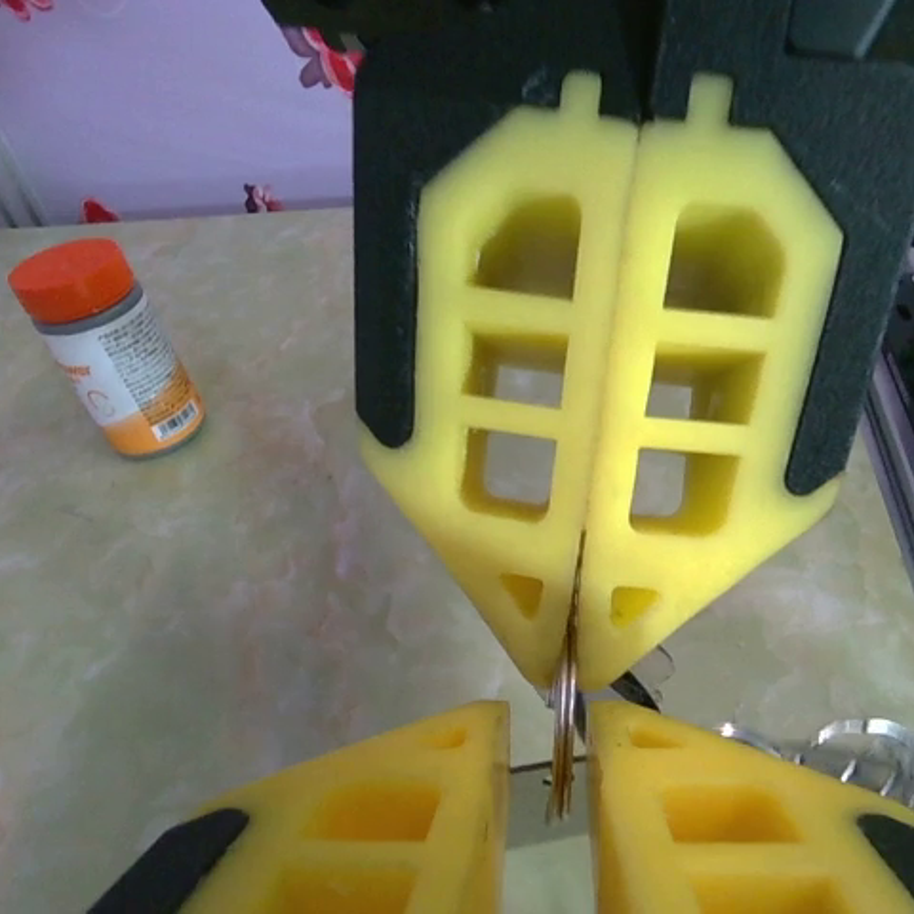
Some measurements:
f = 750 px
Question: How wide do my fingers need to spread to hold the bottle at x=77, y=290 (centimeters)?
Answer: About 5.1 cm

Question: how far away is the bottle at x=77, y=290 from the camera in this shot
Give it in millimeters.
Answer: About 349 mm

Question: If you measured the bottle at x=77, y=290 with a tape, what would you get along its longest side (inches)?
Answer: About 4.5 in

